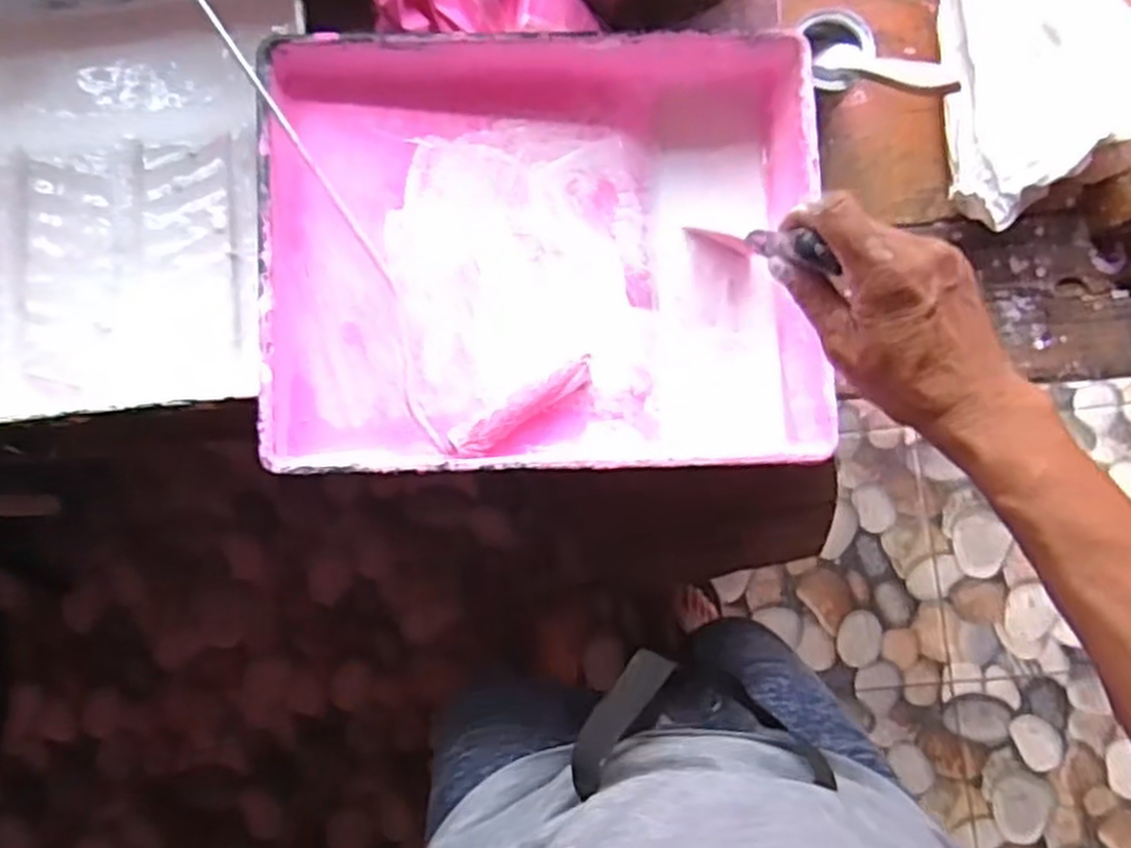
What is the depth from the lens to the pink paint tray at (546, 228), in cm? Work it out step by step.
Edge pixels: (264, 191), (820, 191)
Real size across the line of sight ≈ 36.9 cm
Size in the image = 820 − 264 = 556 px
Focal length ≈ 800 px
Distance from the camera = focal length × real size ÷ size in the image = 800 × 36.9 ÷ 556 = 53.1 cm
